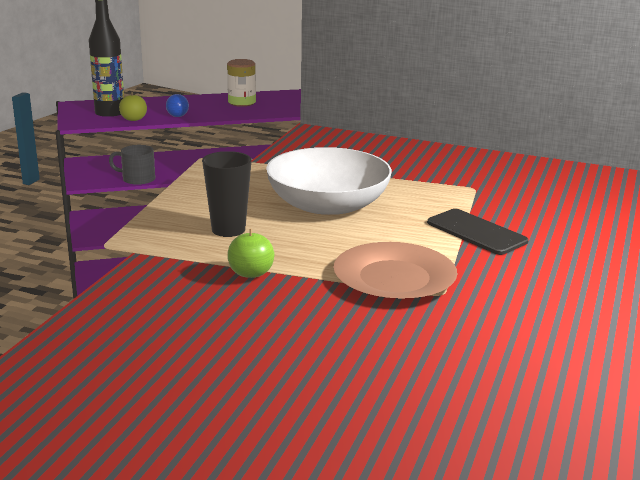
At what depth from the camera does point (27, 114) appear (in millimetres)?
3881

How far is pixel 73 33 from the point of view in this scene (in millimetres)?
4872

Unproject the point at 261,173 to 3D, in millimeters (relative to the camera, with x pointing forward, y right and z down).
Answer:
(1592, -101, -115)

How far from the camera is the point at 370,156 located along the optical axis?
1.51 metres

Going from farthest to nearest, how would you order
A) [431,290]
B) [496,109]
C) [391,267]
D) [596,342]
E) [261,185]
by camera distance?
1. [496,109]
2. [261,185]
3. [391,267]
4. [431,290]
5. [596,342]

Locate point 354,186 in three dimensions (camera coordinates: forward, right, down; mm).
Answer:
(1516, 57, -88)

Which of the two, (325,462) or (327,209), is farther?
(327,209)

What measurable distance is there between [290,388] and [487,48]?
3.008 ft

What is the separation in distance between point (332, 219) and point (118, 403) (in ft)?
1.77

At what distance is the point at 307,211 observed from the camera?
1.43m

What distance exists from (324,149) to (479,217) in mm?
290

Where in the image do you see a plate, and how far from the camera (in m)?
(395, 270), 1.264 m

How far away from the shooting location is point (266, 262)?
1.22 metres

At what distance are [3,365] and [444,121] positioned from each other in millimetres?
1017

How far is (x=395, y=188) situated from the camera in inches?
60.74

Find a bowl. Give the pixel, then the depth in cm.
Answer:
(328, 177), 153.5 cm

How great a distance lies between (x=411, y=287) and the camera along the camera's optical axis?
1.22 metres

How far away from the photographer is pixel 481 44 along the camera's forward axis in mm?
1693

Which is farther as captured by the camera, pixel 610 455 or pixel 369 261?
pixel 369 261
